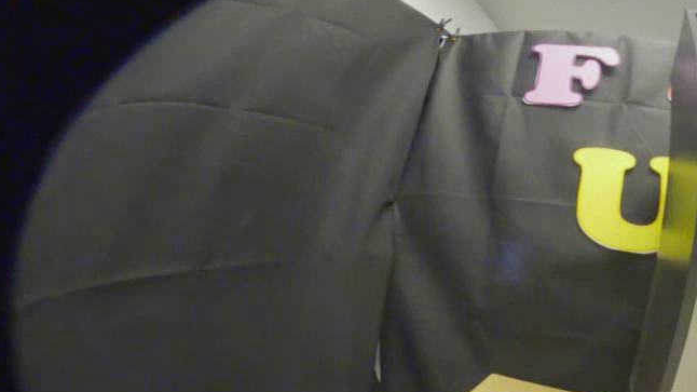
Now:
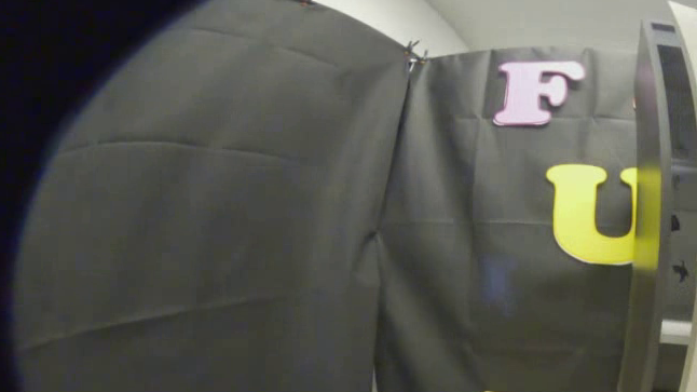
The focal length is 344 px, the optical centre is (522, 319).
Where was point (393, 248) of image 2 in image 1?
[409, 220]
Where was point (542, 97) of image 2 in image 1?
[574, 80]
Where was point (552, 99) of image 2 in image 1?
[585, 83]
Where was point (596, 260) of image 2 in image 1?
[618, 247]
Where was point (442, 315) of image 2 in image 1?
[454, 293]
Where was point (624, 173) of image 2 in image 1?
[654, 161]
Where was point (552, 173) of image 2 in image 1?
[580, 155]
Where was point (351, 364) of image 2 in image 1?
[355, 337]
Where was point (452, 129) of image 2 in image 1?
[480, 105]
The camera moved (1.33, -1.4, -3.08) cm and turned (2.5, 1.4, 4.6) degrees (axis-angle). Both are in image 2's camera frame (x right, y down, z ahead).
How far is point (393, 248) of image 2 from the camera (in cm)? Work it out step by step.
In image 1: (409, 220)
Lens distortion: too large to triangulate
Depth by eye ≈ 93.5 cm
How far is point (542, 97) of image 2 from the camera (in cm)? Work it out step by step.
In image 1: (574, 80)
Lens distortion: too large to triangulate
Depth by eye ≈ 85.9 cm
